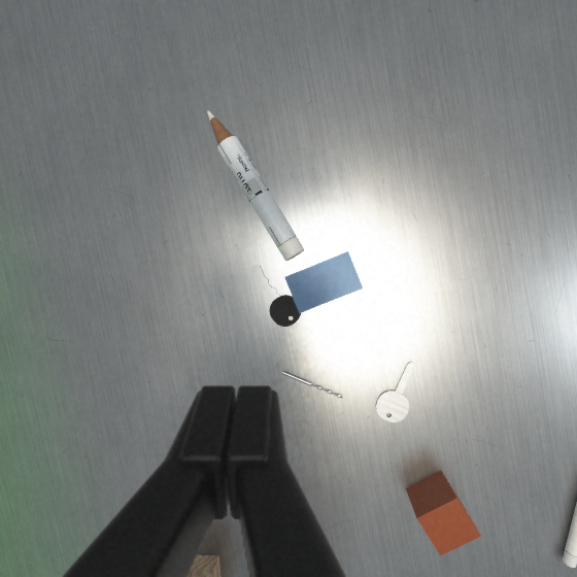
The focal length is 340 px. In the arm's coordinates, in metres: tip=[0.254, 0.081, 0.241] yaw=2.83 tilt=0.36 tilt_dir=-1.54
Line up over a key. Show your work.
Key: at (278, 303)
Where the gripper would land: (298, 307)
Error right in the image ≈ -0.016 m
Error up in the image ≈ 0.003 m
Image right, in the arm's axes = (cos(yaw), sin(yaw)) = (cos(2.83), sin(2.83)) = (-0.952, 0.307)
Image up, in the arm's axes = (-sin(yaw), cos(yaw)) = (-0.307, -0.952)
Move = error right * image right + error up * image up = -0.016 * (-0.952, 0.307) + 0.003 * (-0.307, -0.952) = (0.014, -0.008) m
New position = tip + move = (0.254, 0.081) + (0.014, -0.008) = (0.268, 0.073) m
Length of the move = sqrt(0.014^2 + (-0.008)^2) = 0.016 m
Lined up to begin with (within 0.02 m)? 0.016 < 0.02, so yes
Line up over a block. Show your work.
Block: at (324, 282)
Where the gripper would land: (298, 307)
Error right in the image ≈ 0.021 m
Error up in the image ≈ 0.023 m
Image right, in the arm's axes = (cos(yaw), sin(yaw)) = (cos(2.83), sin(2.83)) = (-0.952, 0.307)
Image up, in the arm's axes = (-sin(yaw), cos(yaw)) = (-0.307, -0.952)
Move = error right * image right + error up * image up = 0.021 * (-0.952, 0.307) + 0.023 * (-0.307, -0.952) = (-0.027, -0.015) m
New position = tip + move = (0.254, 0.081) + (-0.027, -0.015) = (0.227, 0.066) m
Length of the move = sqrt((-0.027)^2 + (-0.015)^2) = 0.031 m
Lined up to begin with (within 0.02 m)? 0.031 >= 0.02, so no
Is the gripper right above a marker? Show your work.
Marker: at (256, 191)
Where the gripper would land: (298, 307)
Error right in the image ≈ -0.031 m
Error up in the image ≈ 0.090 m
Image right, in the arm's axes = (cos(yaw), sin(yaw)) = (cos(2.83), sin(2.83)) = (-0.952, 0.307)
Image up, in the arm's axes = (-sin(yaw), cos(yaw)) = (-0.307, -0.952)
Move = error right * image right + error up * image up = -0.031 * (-0.952, 0.307) + 0.090 * (-0.307, -0.952) = (0.002, -0.095) m
New position = tip + move = (0.254, 0.081) + (0.002, -0.095) = (0.256, -0.014) m
Length of the move = sqrt(0.002^2 + (-0.095)^2) = 0.095 m
Lined up (within 0.02 m)? 0.095 >= 0.02, so no
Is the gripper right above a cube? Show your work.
Cube: at (441, 513)
Where the gripper would land: (298, 307)
Error right in the image ≈ 0.107 m
Error up in the image ≈ -0.142 m
Image right, in the arm's axes = (cos(yaw), sin(yaw)) = (cos(2.83), sin(2.83)) = (-0.952, 0.307)
Image up, in the arm's axes = (-sin(yaw), cos(yaw)) = (-0.307, -0.952)
Move = error right * image right + error up * image up = 0.107 * (-0.952, 0.307) + (-0.142) * (-0.307, -0.952) = (-0.058, 0.168) m
New position = tip + move = (0.254, 0.081) + (-0.058, 0.168) = (0.196, 0.249) m
Length of the move = sqrt((-0.058)^2 + 0.168^2) = 0.178 m
Lined up (within 0.02 m)? 0.178 >= 0.02, so no
